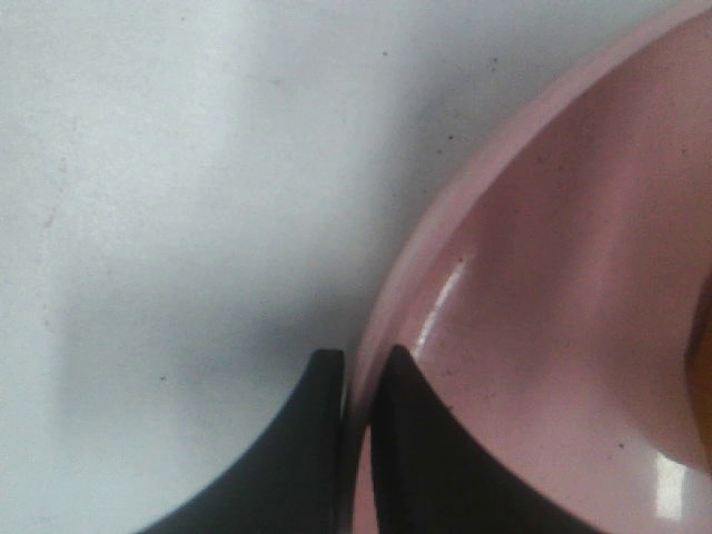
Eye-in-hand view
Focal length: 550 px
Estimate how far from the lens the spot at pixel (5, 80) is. 11cm
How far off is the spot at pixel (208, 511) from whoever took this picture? 6cm
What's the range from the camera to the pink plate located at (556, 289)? 12cm
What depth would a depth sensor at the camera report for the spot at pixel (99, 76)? 11cm
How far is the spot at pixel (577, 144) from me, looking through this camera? 12cm
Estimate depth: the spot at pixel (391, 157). 12cm
